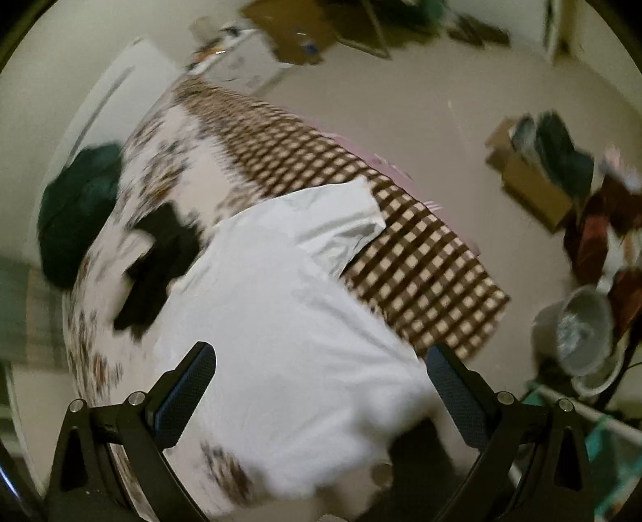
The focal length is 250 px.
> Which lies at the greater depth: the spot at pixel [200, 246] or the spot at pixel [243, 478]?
the spot at pixel [200, 246]
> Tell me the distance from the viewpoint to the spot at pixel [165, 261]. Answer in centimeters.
54.8 centimeters
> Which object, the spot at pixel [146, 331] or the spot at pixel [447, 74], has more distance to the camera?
the spot at pixel [447, 74]
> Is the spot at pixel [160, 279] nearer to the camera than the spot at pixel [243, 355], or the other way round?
the spot at pixel [243, 355]
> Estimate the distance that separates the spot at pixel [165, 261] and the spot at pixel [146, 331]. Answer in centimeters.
25.8 centimeters
